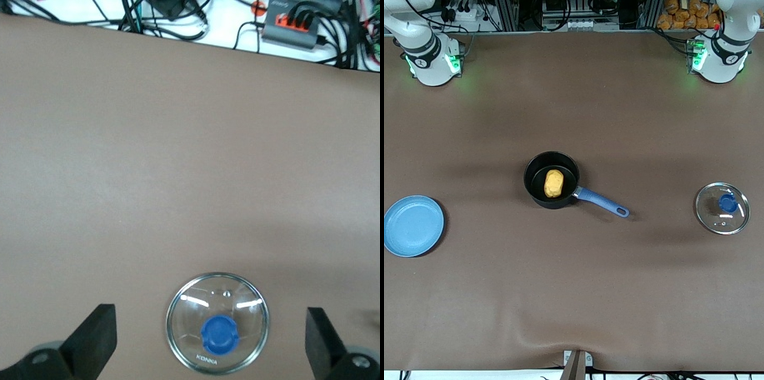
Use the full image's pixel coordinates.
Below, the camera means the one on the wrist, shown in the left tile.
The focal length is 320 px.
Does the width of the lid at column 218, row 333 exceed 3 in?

yes

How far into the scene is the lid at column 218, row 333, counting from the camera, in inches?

19.4

